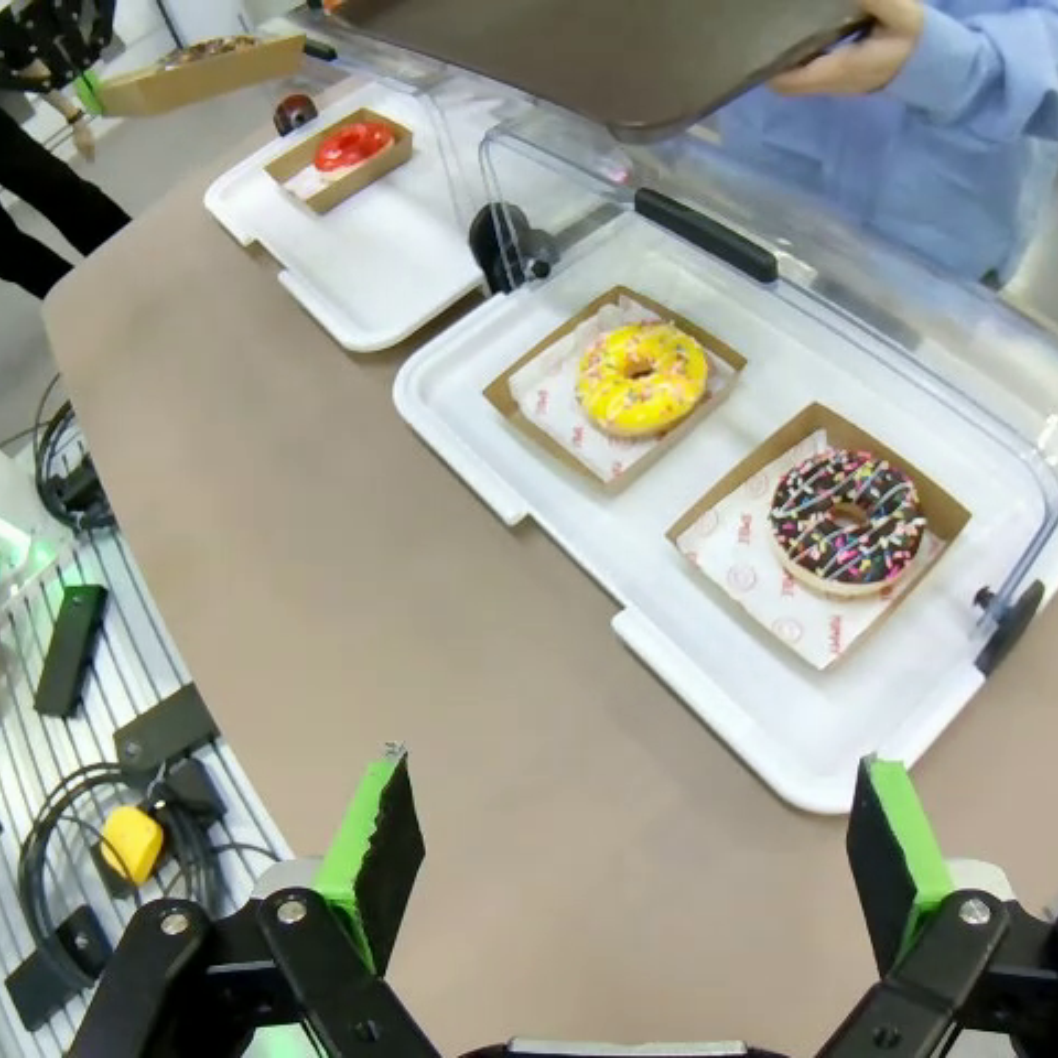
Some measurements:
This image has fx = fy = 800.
The breadth of the yellow donut at (644, 373) is about 9.0cm.
A string stretched from the white paper liner at (728, 545) to the sprinkled donut at (845, 512) would measure 7.8cm.
